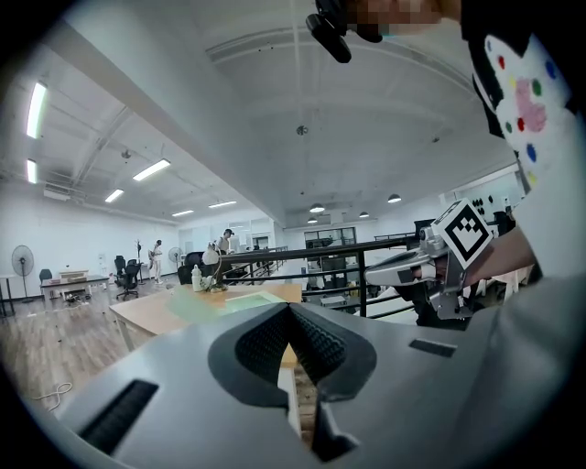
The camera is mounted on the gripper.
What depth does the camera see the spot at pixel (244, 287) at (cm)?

roughly 111.3 centimeters

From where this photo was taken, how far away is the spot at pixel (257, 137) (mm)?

roughly 2777 millimeters

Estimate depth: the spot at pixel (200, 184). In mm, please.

roughly 4397 millimeters

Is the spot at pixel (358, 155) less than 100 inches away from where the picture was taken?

nope

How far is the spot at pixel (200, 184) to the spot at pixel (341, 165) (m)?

roughly 5.042 meters

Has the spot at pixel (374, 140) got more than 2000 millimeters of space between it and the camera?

yep

